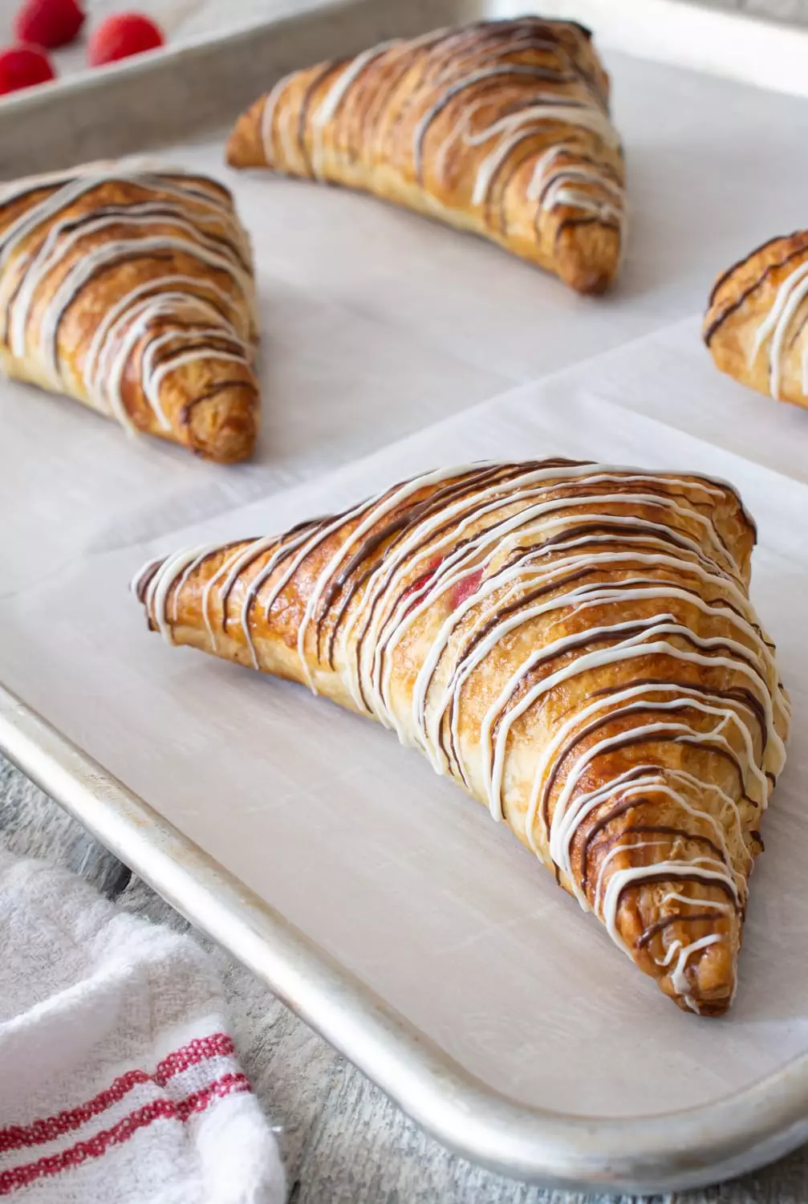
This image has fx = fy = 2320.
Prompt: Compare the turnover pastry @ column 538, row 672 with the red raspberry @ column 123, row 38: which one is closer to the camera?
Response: turnover pastry

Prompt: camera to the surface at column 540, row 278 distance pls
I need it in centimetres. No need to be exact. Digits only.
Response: 56

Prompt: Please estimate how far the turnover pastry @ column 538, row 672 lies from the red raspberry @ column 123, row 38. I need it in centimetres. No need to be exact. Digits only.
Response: 38

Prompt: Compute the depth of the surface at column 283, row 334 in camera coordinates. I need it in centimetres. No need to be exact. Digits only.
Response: 55

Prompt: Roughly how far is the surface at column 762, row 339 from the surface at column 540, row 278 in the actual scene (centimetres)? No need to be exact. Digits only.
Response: 9

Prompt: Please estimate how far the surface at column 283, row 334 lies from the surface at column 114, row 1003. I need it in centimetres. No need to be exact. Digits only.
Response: 21

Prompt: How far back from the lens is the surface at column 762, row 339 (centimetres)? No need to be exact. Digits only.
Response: 49

